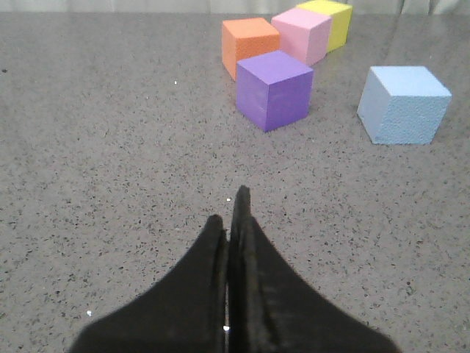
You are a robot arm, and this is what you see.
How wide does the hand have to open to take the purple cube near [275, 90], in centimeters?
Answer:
Around 8.1 cm, I'd say.
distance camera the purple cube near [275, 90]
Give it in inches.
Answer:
Maybe 14.2 in.
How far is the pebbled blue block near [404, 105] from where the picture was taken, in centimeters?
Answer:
34.4 cm or so.
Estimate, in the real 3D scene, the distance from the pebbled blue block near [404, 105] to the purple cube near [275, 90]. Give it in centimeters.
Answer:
Roughly 12.3 cm in a straight line.
